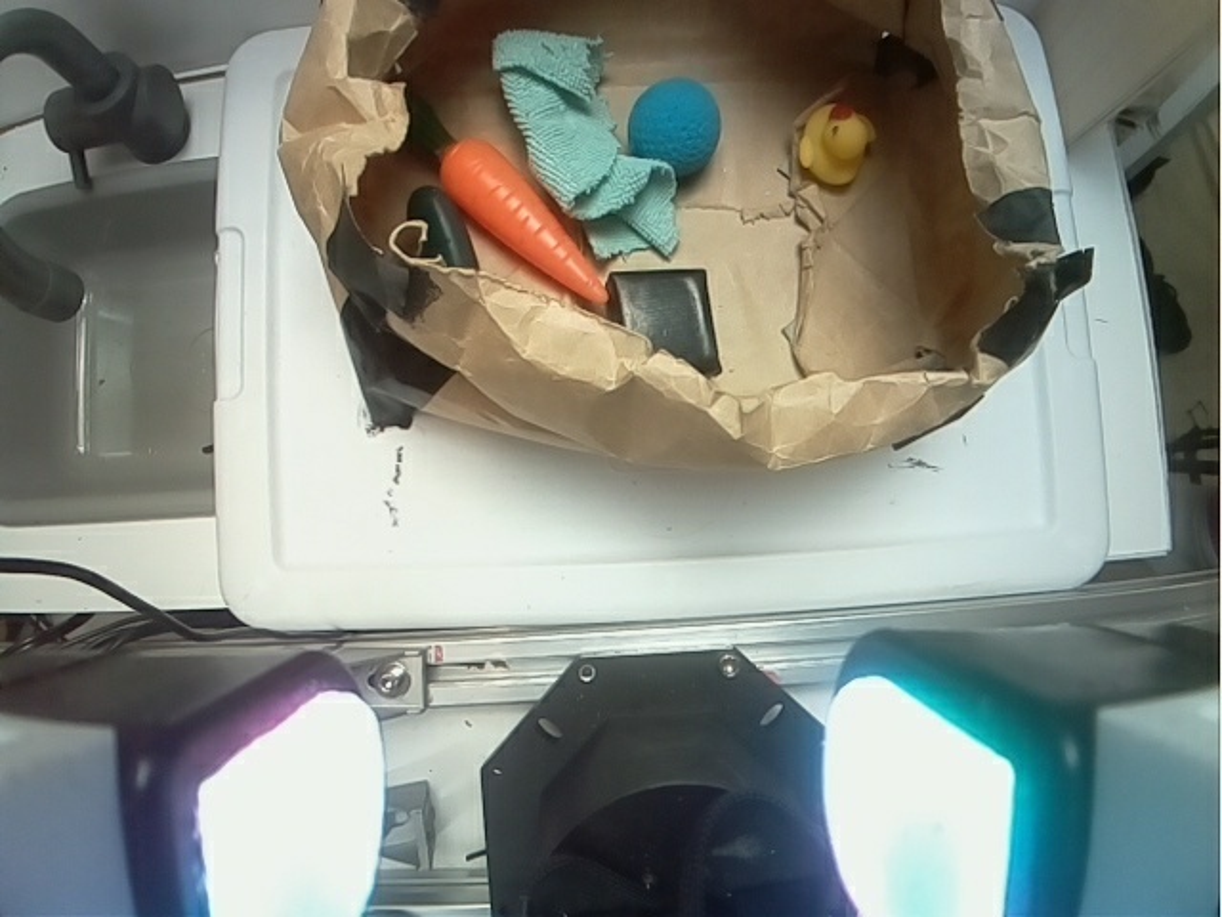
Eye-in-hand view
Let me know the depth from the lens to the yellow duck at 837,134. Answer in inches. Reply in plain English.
Measured from the camera, the yellow duck at 837,134 is 10.5 in away.
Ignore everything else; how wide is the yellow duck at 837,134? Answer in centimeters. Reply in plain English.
Edge to edge, the yellow duck at 837,134 spans 2.9 cm.
